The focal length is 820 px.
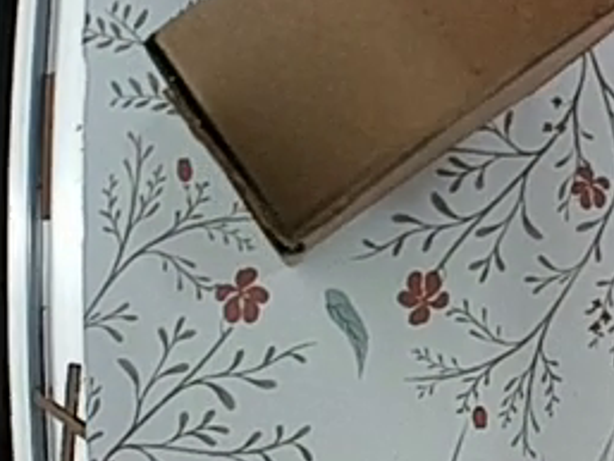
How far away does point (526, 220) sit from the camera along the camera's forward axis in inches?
11.26

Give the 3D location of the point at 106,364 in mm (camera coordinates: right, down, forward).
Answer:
(-71, 48, 283)

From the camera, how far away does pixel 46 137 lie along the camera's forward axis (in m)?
0.309

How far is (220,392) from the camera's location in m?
0.282

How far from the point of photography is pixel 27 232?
0.999 ft

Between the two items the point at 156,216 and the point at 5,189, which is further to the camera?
the point at 5,189

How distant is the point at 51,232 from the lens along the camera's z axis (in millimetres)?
306

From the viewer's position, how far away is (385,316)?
11.17 inches

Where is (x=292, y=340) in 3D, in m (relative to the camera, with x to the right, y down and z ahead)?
(-0.005, 0.038, 0.283)

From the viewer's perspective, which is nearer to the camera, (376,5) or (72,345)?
(376,5)

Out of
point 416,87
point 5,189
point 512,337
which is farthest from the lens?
point 5,189

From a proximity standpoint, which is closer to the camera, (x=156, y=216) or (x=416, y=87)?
(x=416, y=87)

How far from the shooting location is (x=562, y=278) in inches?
11.20

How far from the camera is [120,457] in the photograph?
0.280 m

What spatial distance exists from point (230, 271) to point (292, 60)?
116 mm

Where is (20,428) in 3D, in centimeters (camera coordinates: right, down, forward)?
(-11.1, 7.7, 29.8)

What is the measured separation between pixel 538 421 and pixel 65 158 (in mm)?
202

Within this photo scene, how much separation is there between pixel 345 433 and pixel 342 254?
6.3cm

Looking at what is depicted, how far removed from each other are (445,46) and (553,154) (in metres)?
0.119

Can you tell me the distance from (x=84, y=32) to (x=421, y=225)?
0.143 meters

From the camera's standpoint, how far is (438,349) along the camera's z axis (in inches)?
11.14

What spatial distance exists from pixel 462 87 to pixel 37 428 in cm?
21.4

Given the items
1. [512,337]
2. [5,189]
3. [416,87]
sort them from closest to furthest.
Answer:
[416,87] → [512,337] → [5,189]
